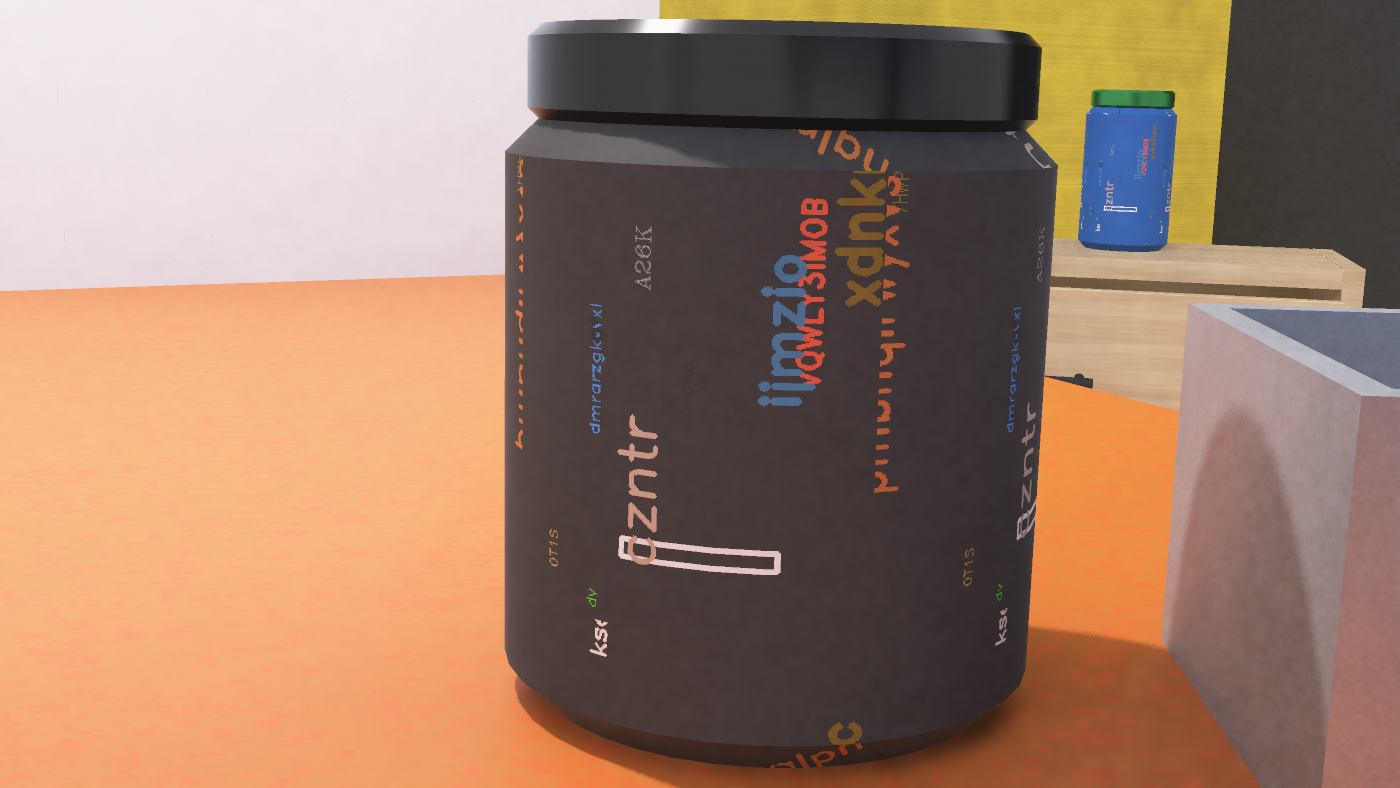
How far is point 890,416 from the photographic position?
229 millimetres

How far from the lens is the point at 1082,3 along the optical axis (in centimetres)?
180.3

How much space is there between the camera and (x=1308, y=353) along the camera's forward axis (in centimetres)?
23.6

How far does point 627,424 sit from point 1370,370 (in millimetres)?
141

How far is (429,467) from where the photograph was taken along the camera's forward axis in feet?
1.395

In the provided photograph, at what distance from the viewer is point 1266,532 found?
0.241 m

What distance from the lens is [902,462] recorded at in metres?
0.231

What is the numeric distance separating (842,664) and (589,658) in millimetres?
38

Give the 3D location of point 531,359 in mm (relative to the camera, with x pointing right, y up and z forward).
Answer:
(-26, 5, 246)

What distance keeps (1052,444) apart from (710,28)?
277 mm

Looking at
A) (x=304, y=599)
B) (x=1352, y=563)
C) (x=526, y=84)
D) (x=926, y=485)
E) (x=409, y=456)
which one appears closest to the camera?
(x=1352, y=563)

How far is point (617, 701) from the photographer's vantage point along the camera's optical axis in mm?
241

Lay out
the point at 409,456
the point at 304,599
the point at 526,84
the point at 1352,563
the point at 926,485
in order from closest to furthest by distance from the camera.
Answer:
1. the point at 1352,563
2. the point at 926,485
3. the point at 304,599
4. the point at 409,456
5. the point at 526,84

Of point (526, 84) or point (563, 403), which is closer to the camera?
point (563, 403)

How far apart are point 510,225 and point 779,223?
0.167ft

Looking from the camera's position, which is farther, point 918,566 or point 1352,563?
point 918,566

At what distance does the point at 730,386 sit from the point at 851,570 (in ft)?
0.105

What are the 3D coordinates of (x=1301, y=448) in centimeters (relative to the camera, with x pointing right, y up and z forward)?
(8.4, -0.8, 22.6)

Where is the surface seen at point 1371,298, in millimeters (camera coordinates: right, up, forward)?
(1012, 144, 2429)

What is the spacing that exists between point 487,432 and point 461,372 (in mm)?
100

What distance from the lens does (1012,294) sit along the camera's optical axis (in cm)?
23.8

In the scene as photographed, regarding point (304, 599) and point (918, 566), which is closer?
point (918, 566)

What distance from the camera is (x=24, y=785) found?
9.06 inches
